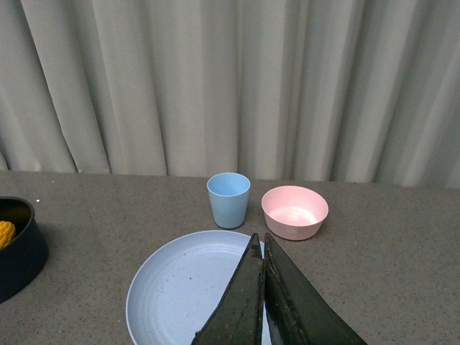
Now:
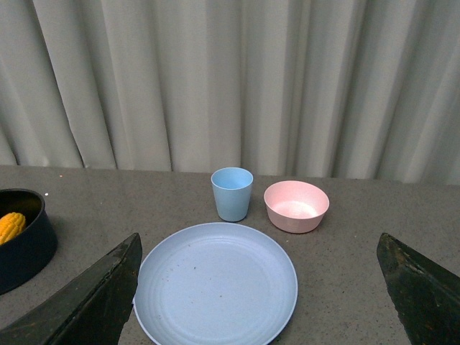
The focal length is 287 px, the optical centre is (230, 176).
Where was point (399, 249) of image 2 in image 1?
on the gripper
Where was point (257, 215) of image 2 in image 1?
[255, 222]
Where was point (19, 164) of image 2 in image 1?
[10, 169]
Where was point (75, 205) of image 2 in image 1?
[68, 212]
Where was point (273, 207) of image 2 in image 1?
[271, 213]
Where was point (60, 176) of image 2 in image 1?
[52, 181]
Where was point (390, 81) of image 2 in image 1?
[390, 83]
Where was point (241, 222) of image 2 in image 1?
[238, 229]
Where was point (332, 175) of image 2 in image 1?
[331, 178]
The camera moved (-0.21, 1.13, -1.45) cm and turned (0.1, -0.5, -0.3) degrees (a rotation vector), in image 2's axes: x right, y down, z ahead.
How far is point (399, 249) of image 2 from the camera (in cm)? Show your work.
Match in image 1: it moves with the camera, so can't triangulate
Depth ≈ 8.8 cm
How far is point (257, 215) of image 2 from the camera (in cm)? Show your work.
Match in image 1: (255, 222)
Lens distortion: small
With the camera's turn undone = (255, 222) rotated by (-0.1, 0.5, 0.3) degrees = (257, 223)
Disparity in y = 223 - 215 = 8 px, too small to triangulate
Depth ≈ 56.1 cm
